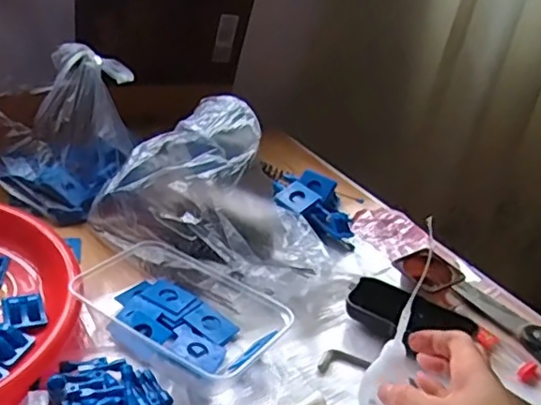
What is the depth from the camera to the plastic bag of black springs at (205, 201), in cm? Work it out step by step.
Edge pixels: (163, 132), (285, 300)
True span parallel to the image plane ≈ 20.3 cm
Span in pixels = √((285 - 163)² + (300 - 132)²) = 208 px
Focal length ≈ 610 px
Distance from the camera = focal length × true span / span in pixels = 610 × 20.3 / 208 = 59.5 cm
